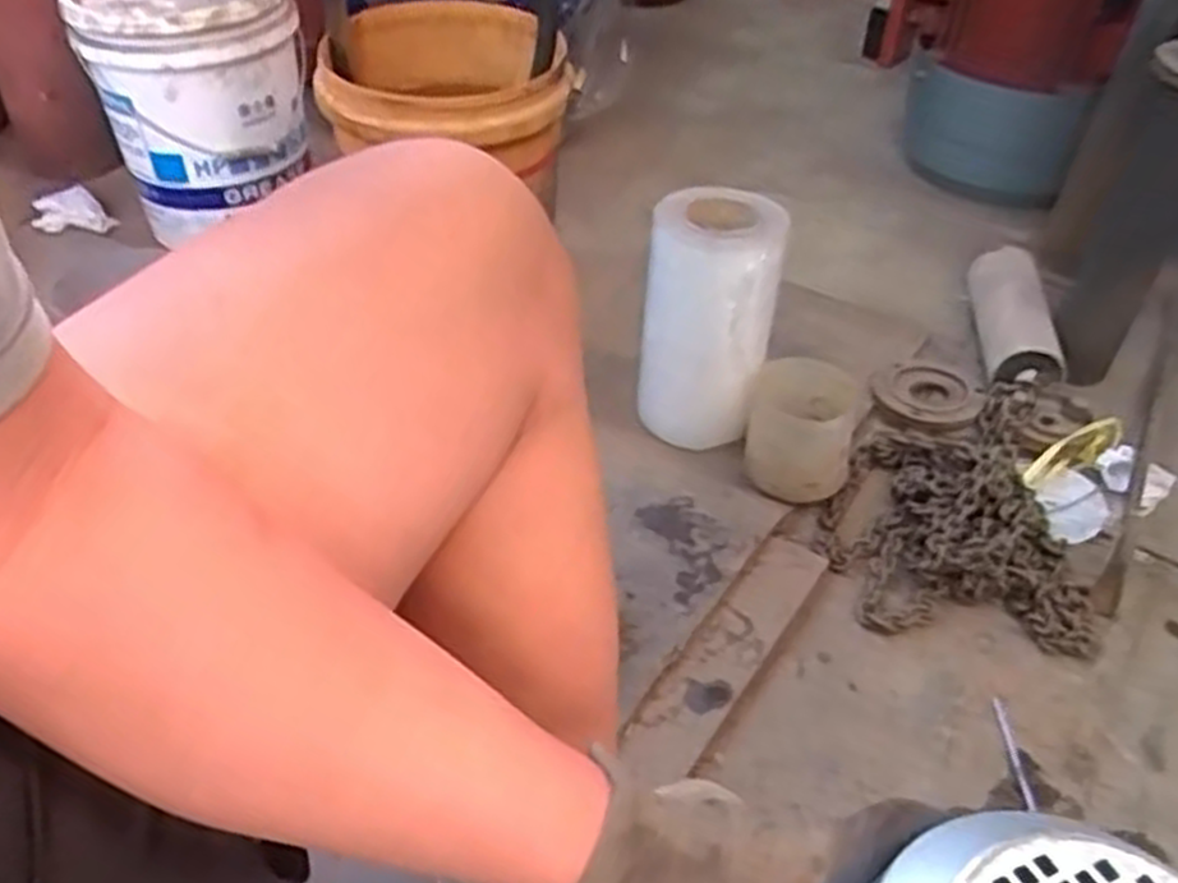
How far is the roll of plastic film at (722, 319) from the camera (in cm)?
110.0
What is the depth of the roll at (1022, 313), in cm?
122.7
